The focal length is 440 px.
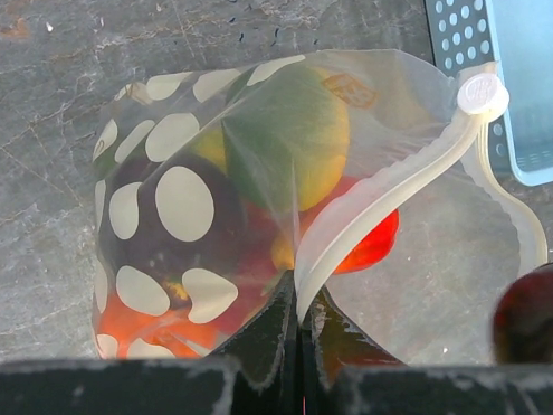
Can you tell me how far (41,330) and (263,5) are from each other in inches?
11.19

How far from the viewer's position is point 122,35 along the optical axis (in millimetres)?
312

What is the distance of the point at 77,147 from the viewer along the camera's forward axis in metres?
0.310

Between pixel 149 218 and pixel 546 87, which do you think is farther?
pixel 546 87

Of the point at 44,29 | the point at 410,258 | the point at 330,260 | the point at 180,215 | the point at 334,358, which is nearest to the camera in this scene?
the point at 334,358

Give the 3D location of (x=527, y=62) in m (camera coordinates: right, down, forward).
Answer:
(0.233, -0.135, 0.390)

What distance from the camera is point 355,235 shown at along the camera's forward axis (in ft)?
0.403

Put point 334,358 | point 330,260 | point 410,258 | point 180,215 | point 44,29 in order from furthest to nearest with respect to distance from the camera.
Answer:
point 410,258
point 44,29
point 180,215
point 330,260
point 334,358

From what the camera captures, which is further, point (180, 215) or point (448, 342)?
point (448, 342)

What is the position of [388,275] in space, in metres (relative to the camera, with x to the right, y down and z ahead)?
(0.097, 0.059, 0.370)

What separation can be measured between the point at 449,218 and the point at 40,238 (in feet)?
1.067

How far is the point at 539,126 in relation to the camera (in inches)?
15.58

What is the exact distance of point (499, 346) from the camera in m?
0.139

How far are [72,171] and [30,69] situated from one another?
0.232 feet

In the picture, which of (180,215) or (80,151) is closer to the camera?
(180,215)

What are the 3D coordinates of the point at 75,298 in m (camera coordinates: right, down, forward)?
(-0.141, 0.064, 0.315)

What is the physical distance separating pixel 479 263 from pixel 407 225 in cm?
8.7

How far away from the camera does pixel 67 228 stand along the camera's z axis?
311 mm

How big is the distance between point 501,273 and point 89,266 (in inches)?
13.98

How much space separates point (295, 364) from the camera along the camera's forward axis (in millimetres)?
84

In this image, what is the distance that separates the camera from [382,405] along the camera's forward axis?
0.100ft

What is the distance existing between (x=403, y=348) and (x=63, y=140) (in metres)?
0.318

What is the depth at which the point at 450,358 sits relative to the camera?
390 millimetres
